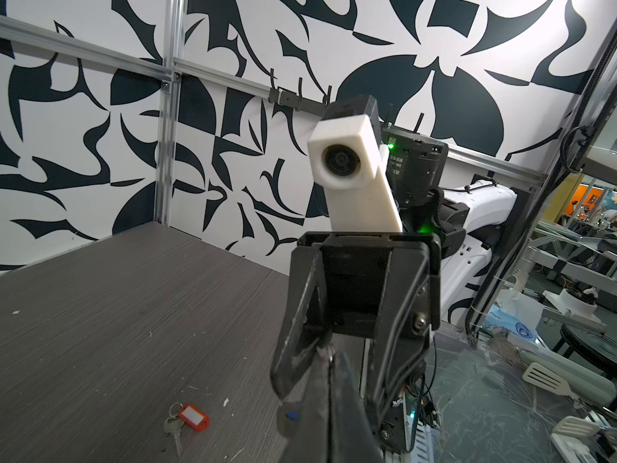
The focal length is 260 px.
### Please estimate how far the red tag at column 194, row 417 lies from the point at column 157, row 307. [millimeters] Tell me briefly.
About 244 mm, straight-line.

### Guess how far the point at column 390, row 56 is from the lens. [millimeters] Tell me briefly.
Looks like 602 mm.

### between the red tag at column 194, row 417 and the point at column 279, row 29 which is further from camera
Tell me briefly.
The point at column 279, row 29 lies farther out.

### Depth estimate for the point at column 160, row 50, please. [millimeters] Tell me briefly.
Depth: 718 mm.

### nearer the camera? the point at column 194, row 103 or the point at column 157, row 307
Tell me briefly.
The point at column 157, row 307 sits closer.

### Give me the depth of the point at column 302, row 356. [millimeters] Tell me briefly.
Around 139 mm.

### Estimate how far from the lens the point at column 424, row 36 is. [millimeters] Tell me briefly.
About 570 mm.

